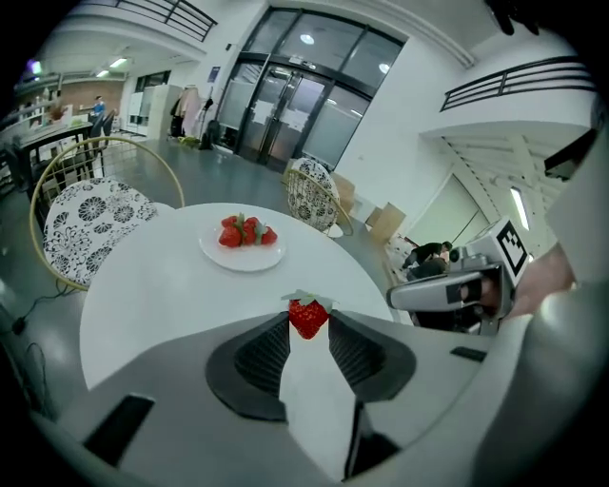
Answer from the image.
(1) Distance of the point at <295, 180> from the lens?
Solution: 0.72m
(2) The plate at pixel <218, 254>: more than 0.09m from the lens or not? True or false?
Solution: True
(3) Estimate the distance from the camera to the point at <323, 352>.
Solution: 0.15m
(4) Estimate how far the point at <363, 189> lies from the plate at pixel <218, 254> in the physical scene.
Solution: 3.31m
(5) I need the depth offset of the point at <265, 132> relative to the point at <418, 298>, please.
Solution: 2.81m
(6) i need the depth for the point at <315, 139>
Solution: 2.87m
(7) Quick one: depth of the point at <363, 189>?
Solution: 2.95m
